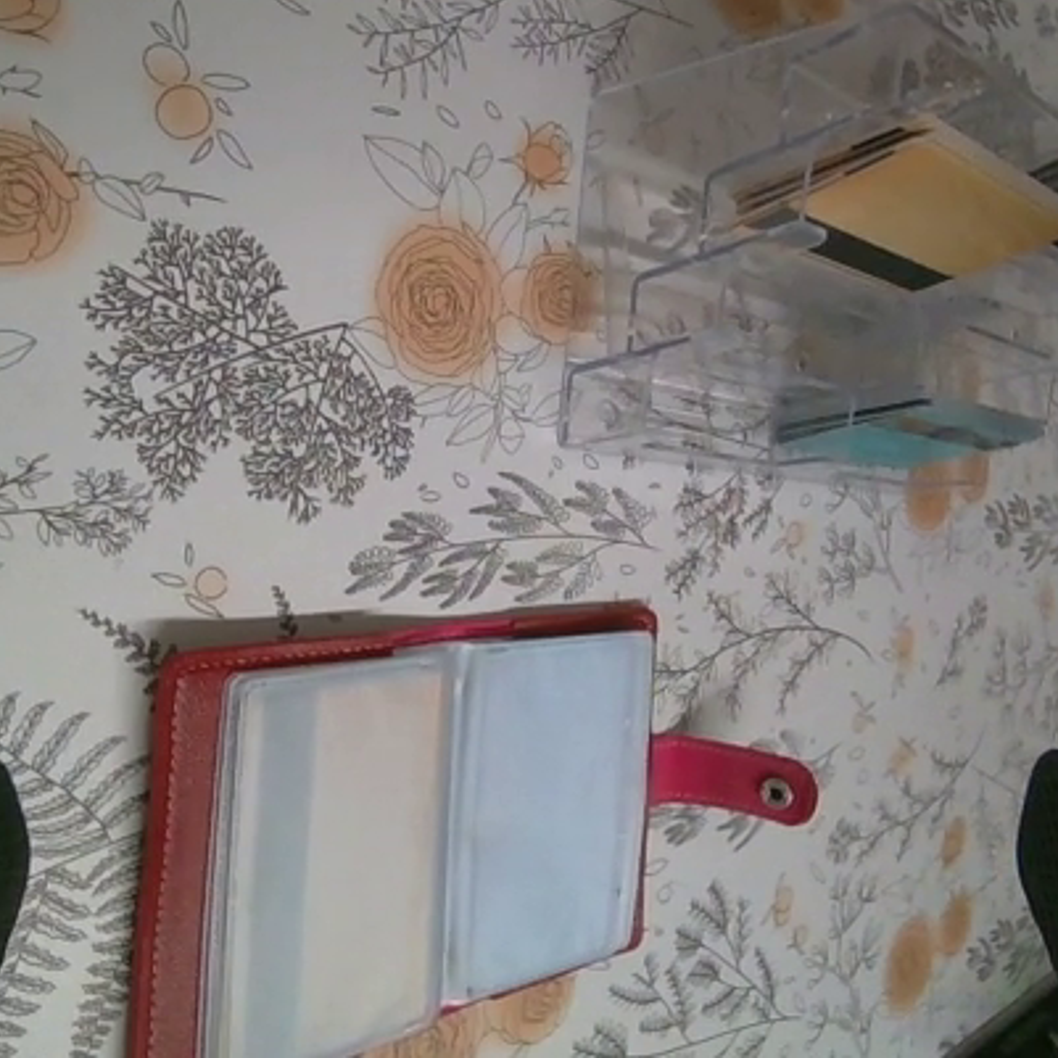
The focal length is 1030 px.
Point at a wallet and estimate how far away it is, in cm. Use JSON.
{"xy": [394, 835], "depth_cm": 24.8}
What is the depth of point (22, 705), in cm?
20.2
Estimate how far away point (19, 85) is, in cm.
19.8
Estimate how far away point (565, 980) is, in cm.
30.1
